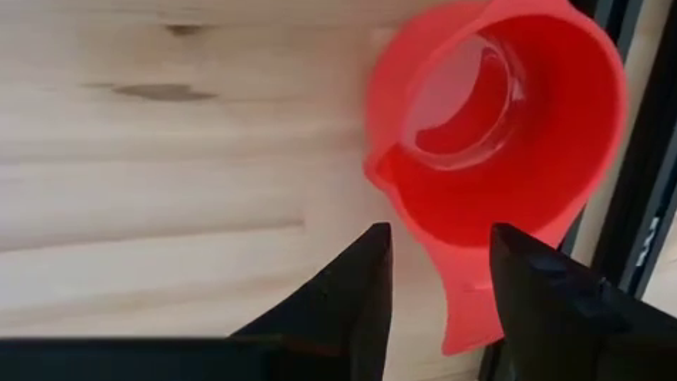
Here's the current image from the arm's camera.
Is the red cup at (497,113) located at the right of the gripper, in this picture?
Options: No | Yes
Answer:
Yes
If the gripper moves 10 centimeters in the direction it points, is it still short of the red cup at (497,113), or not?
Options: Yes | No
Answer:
No
